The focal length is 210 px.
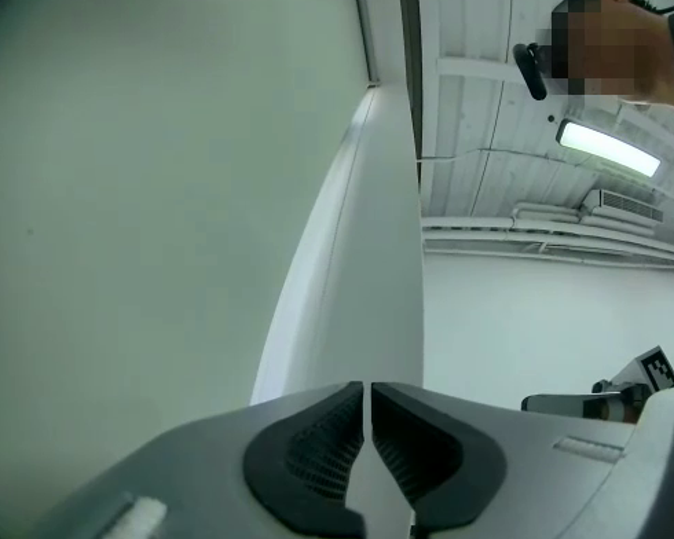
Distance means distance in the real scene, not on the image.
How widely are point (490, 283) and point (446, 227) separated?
0.70m

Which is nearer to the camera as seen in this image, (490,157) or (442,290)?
(490,157)

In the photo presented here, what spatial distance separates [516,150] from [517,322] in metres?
1.45

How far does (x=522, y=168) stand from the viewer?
1.25 meters

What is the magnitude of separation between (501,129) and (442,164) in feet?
1.74

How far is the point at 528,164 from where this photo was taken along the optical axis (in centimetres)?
119.2

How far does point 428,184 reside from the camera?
1496 mm

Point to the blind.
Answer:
(128, 182)

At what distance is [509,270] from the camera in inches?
64.99

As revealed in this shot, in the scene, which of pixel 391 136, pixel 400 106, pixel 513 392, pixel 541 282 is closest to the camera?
pixel 391 136

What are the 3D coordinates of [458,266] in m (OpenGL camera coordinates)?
(1.180, 0.046, -1.822)

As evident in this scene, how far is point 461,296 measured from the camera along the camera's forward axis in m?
1.67

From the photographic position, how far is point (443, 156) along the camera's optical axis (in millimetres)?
1420

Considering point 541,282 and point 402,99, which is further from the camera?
point 541,282

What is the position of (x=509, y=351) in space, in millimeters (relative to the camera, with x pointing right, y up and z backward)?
(1430, -673, -1313)

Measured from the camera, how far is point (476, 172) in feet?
4.71

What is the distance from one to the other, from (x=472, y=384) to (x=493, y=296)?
0.82 meters

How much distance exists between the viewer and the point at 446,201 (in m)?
1.77
